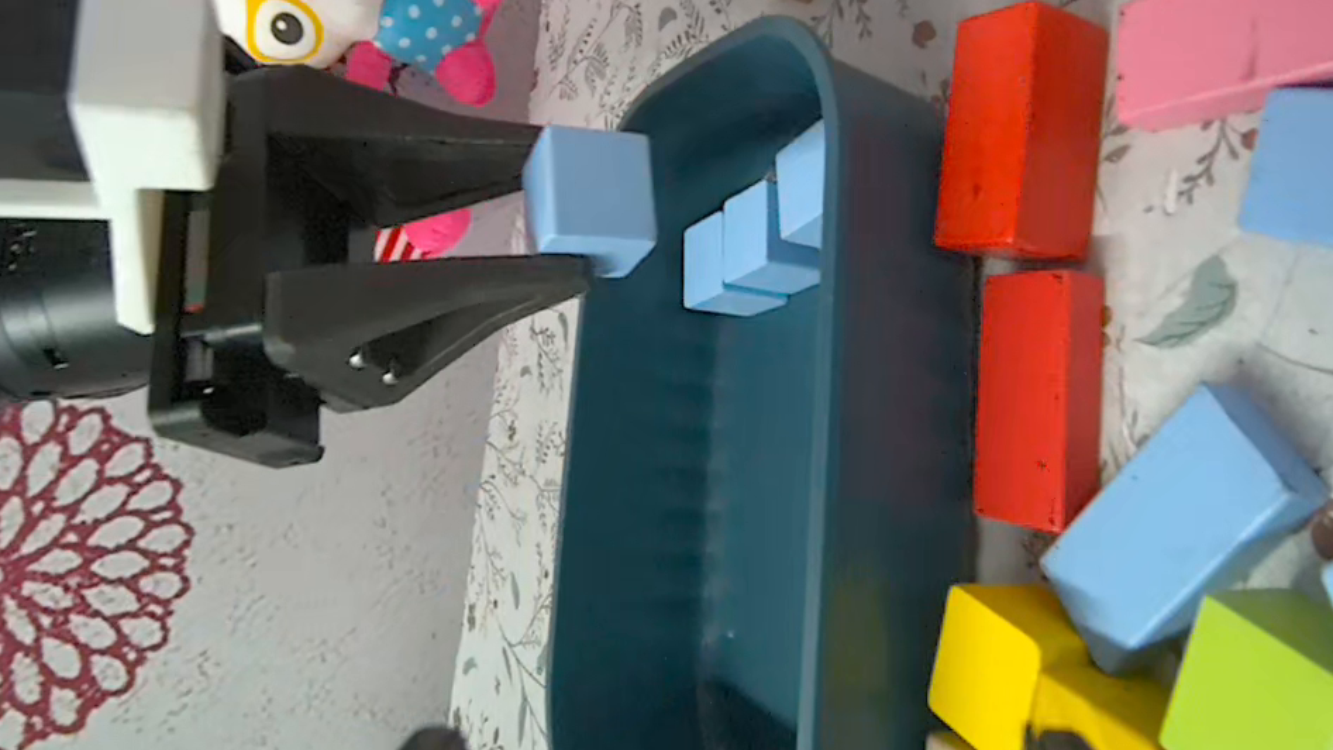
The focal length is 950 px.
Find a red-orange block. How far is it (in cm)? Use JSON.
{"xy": [1023, 130], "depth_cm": 23.9}
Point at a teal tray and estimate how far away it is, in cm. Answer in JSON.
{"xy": [770, 440], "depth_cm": 36.0}
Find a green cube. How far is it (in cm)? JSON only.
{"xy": [1277, 729], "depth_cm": 16.7}
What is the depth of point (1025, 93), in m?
0.241
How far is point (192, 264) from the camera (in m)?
0.233
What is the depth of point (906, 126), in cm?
25.7
